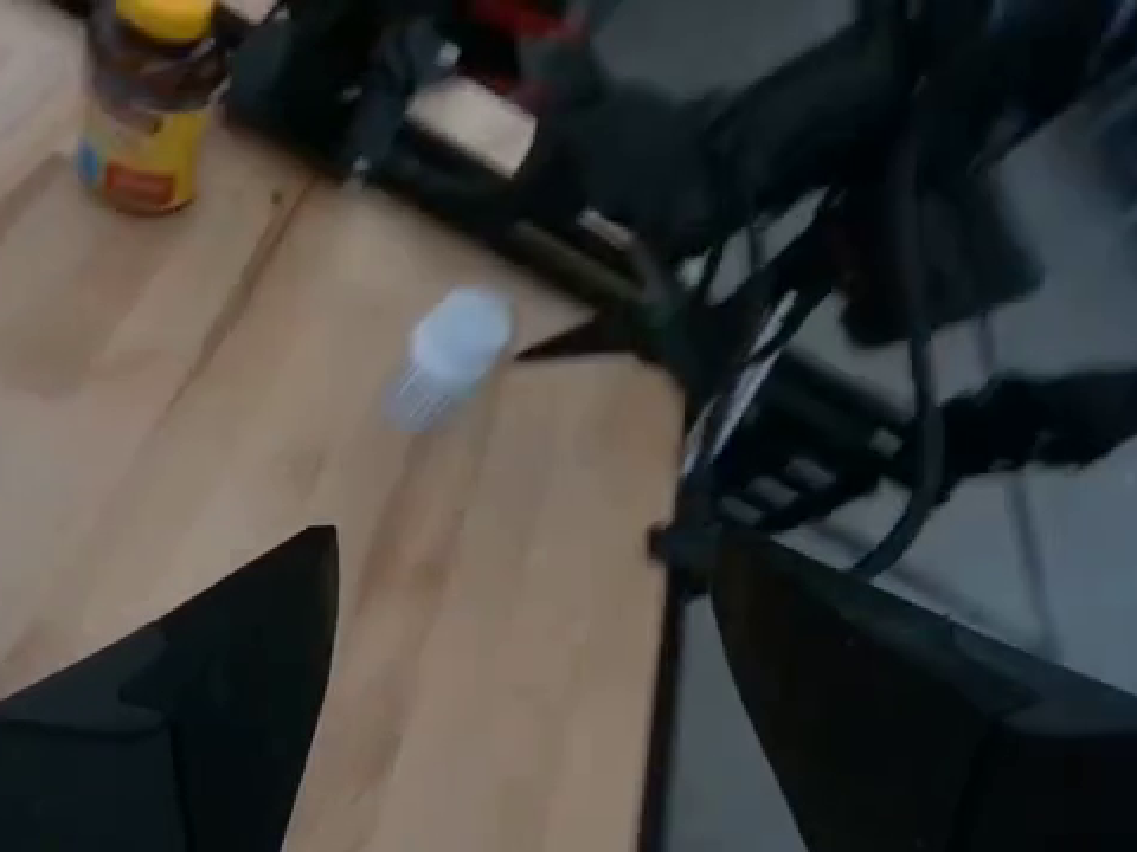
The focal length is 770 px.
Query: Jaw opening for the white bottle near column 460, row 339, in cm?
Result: 5.0 centimetres
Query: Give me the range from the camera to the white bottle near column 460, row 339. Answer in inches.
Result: 16.6 inches
